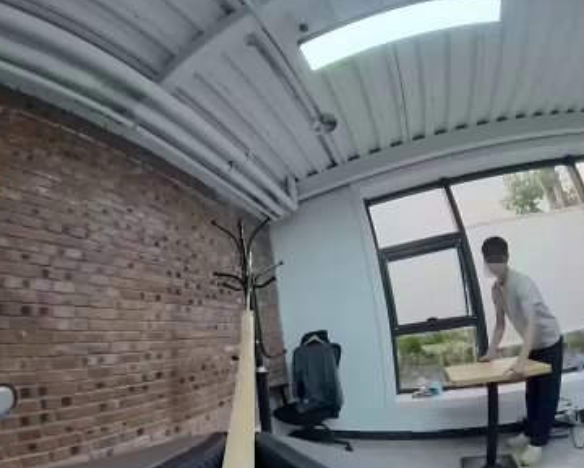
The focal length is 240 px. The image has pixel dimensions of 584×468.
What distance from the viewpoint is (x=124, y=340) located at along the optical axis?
0.985 m

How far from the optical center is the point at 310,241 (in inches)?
113.36

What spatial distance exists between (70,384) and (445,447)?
109.29 inches

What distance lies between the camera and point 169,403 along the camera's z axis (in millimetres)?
1061

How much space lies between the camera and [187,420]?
1117mm

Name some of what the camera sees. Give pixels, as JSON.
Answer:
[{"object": "coat rack", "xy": [247, 252]}, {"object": "hanger", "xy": [234, 441]}]

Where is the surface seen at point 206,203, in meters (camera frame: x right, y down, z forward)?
(-0.725, -0.283, 2.091)

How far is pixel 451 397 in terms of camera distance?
6.006ft

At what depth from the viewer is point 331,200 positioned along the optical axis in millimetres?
2958

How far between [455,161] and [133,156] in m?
2.986

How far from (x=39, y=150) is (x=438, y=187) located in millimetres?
3489

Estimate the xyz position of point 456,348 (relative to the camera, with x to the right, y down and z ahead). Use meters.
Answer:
(1.788, 1.066, 2.216)

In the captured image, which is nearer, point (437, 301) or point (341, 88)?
point (341, 88)

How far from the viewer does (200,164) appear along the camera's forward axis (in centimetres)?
190.6

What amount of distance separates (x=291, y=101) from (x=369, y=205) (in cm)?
153.2

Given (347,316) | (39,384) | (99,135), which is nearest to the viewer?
(39,384)

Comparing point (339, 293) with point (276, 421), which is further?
point (339, 293)

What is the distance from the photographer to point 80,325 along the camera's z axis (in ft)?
2.669
